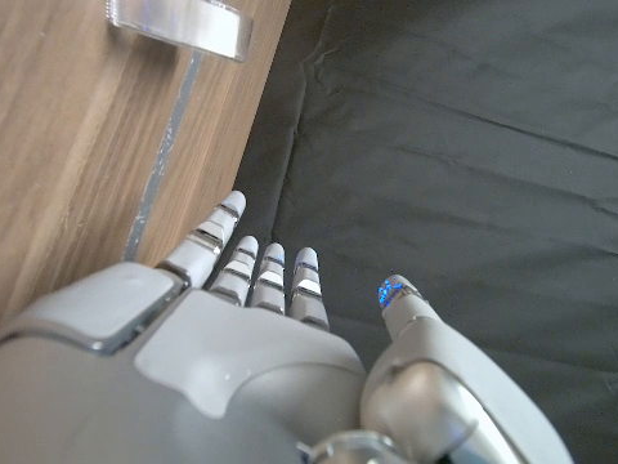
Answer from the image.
What is the distance between the point at (442, 201) and the point at (504, 116), measured point to point?
A: 0.19 m
B: 0.29 m
=> A: 0.19 m
What is the distance between the point at (58, 81) and the point at (560, 249), measured point to point?
A: 1.05 m
B: 0.73 m
C: 0.50 m
=> B: 0.73 m
What is the distance between the point at (286, 107) and the point at (26, 26), measured point to point?
A: 0.17 m
B: 0.27 m
C: 0.10 m
D: 0.44 m
=> D: 0.44 m
Say the depth of the point at (58, 81).
A: 0.08 m
B: 0.12 m
=> B: 0.12 m
The point at (560, 249): how much farther than the point at (26, 26)?
A: 0.11 m
B: 0.46 m
C: 0.23 m
=> B: 0.46 m
Would you say the point at (442, 201) sits under 1 m away from the camera?
A: Yes
B: No
=> A: Yes
